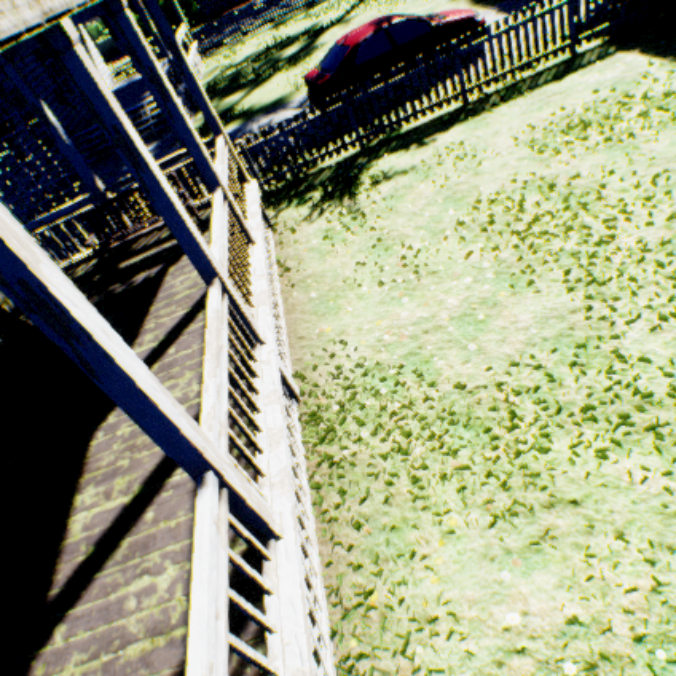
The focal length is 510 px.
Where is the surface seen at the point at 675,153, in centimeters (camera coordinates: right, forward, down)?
(495, 752, -269)

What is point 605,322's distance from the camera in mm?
5756

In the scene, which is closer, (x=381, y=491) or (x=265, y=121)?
(x=381, y=491)

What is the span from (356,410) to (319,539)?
1.62 metres

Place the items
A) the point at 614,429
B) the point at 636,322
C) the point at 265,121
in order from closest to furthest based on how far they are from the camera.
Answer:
the point at 614,429 < the point at 636,322 < the point at 265,121

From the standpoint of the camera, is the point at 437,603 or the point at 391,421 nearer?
the point at 437,603

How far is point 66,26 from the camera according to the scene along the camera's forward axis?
3.89 meters

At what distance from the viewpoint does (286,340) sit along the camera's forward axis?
754cm

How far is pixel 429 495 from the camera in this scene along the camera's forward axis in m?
5.01

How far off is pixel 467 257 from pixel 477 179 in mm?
2291

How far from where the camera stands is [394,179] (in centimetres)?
1023

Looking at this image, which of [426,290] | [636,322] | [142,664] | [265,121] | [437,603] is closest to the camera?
[142,664]

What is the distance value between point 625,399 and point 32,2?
19.3 ft

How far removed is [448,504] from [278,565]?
6.03 ft

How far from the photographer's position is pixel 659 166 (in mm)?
7443

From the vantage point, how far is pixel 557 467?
474cm

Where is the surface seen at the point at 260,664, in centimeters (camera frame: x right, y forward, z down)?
(-47, 307, 199)

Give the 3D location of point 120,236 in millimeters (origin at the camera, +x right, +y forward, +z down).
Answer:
(-3870, 9144, -1793)

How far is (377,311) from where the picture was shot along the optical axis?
7395 millimetres

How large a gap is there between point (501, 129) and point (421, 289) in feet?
15.6

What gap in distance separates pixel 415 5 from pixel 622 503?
21.7m

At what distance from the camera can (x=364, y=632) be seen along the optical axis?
4.28 metres

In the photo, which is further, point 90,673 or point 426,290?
point 426,290
